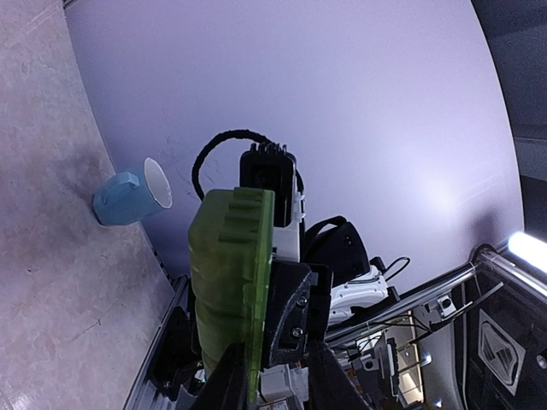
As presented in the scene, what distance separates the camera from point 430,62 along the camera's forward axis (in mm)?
576

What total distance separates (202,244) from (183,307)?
0.559m

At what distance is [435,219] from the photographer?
2.199 ft

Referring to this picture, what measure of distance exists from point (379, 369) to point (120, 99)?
96.8 cm

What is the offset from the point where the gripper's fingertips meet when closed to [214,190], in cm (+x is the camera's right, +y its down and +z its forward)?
(-2.1, -5.6, 0.6)

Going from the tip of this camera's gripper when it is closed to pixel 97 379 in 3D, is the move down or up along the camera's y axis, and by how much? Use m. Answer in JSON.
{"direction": "down", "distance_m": 0.153}

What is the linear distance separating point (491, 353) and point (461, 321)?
2.659 ft

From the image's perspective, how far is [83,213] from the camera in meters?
0.379

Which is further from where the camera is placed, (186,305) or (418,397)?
(418,397)

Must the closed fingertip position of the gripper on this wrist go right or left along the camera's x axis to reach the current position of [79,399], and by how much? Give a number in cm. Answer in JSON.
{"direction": "left", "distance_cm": 20.9}

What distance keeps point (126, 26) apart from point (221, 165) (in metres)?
0.386

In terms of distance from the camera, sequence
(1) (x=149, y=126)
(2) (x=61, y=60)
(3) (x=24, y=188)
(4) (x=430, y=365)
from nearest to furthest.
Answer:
1. (3) (x=24, y=188)
2. (2) (x=61, y=60)
3. (1) (x=149, y=126)
4. (4) (x=430, y=365)

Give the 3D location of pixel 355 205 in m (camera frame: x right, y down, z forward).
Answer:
(0.179, 0.000, 0.649)

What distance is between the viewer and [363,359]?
30.82 inches

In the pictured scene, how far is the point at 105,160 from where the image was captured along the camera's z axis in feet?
1.615

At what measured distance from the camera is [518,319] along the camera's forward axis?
2.597m

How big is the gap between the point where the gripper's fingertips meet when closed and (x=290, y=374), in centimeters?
82.5

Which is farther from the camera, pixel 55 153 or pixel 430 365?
pixel 430 365

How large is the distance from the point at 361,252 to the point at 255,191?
8.20 inches

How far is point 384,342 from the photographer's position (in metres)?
0.670

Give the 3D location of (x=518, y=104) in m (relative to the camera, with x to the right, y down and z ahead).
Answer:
(2.428, -1.006, 2.202)

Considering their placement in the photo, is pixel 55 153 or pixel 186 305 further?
pixel 186 305

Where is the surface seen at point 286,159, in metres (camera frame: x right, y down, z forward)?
(0.007, -0.028, 0.184)

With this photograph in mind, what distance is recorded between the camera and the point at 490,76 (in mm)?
588

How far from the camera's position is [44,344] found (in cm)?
22.1

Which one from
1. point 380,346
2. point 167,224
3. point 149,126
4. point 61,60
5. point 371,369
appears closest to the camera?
point 61,60

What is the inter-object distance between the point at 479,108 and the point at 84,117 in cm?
86.9
